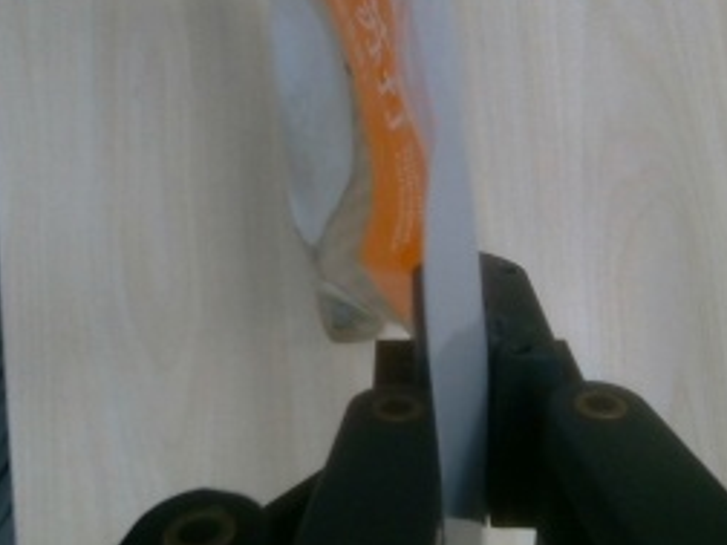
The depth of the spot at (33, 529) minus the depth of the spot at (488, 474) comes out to 16.9cm.
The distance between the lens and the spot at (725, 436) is 23.4cm.
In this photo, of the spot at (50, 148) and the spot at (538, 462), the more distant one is the spot at (50, 148).
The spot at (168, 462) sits 24.8cm from the camera.
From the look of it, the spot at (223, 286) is 24.8cm from the camera.
